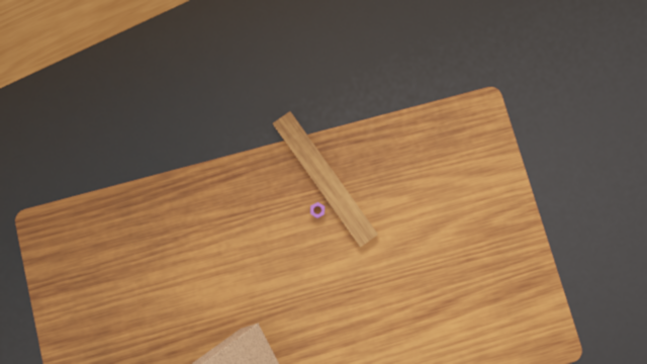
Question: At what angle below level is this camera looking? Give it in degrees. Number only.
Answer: 85

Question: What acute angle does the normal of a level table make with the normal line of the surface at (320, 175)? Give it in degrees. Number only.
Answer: 0

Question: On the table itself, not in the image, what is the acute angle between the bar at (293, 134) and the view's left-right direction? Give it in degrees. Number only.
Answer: 55

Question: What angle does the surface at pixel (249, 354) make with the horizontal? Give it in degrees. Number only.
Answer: 46

